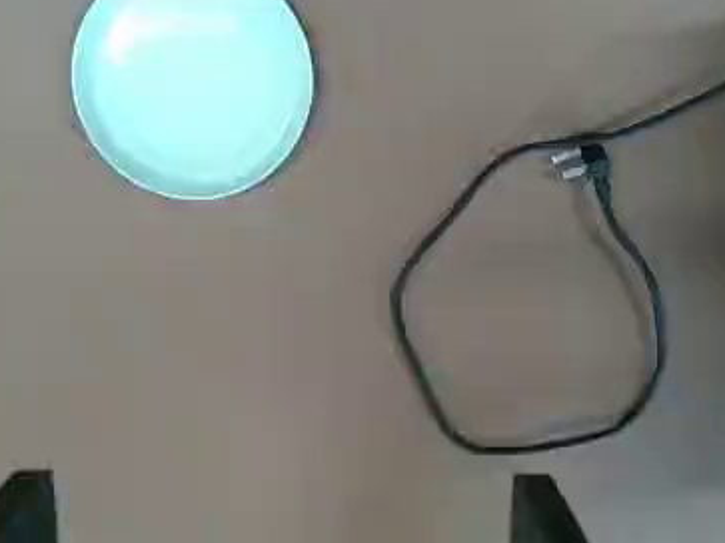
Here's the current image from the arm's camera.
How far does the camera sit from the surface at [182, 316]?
65 centimetres

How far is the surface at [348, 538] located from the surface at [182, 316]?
26 centimetres

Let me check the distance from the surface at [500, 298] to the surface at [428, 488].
19 centimetres

